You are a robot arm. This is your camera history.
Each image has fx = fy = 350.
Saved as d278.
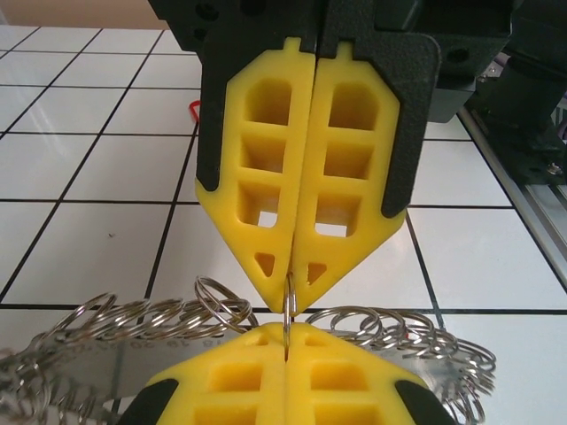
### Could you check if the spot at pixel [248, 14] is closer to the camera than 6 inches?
Yes

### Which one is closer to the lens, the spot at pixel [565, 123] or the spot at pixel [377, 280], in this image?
spot at pixel [377, 280]

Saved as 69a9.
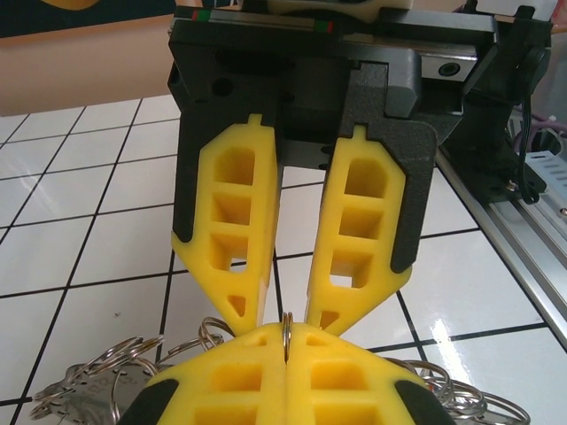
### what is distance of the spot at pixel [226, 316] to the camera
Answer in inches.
3.8

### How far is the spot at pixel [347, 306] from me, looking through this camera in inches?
3.7

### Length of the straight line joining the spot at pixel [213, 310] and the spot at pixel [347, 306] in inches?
8.9

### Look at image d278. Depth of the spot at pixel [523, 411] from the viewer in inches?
7.8

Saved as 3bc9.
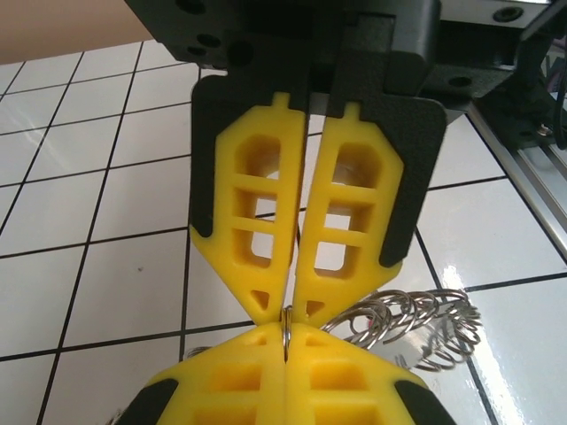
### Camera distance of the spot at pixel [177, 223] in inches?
13.2

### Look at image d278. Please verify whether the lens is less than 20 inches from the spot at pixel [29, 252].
Yes

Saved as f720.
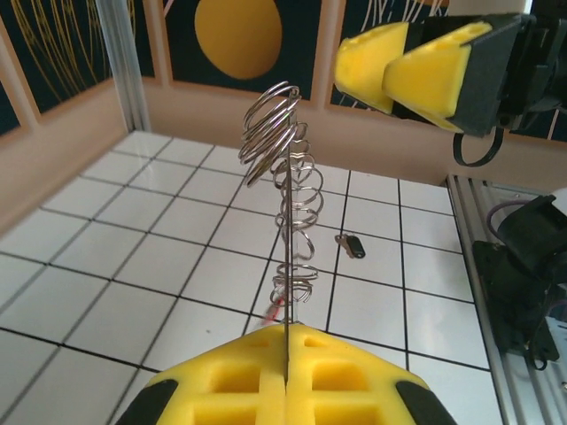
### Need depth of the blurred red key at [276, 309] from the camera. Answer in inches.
18.1

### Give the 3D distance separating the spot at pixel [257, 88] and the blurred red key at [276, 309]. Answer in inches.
19.1

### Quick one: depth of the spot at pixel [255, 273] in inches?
20.0

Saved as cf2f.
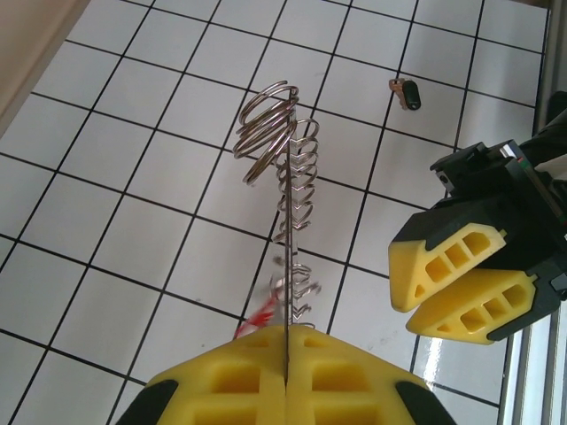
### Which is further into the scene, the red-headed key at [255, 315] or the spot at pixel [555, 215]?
red-headed key at [255, 315]

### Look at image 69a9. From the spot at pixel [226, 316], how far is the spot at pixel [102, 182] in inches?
16.4

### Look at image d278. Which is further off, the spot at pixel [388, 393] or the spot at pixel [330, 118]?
spot at pixel [330, 118]

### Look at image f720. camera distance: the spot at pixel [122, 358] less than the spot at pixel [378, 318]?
Yes

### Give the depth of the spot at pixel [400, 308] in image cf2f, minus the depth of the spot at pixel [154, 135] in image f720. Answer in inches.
-24.2

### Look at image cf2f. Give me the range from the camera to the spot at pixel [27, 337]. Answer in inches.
15.8

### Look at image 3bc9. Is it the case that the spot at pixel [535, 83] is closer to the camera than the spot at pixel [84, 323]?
No

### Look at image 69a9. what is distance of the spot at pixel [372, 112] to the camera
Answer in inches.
3.7

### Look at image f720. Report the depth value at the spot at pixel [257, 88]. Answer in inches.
29.1

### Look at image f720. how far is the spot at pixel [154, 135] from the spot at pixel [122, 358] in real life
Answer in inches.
21.2

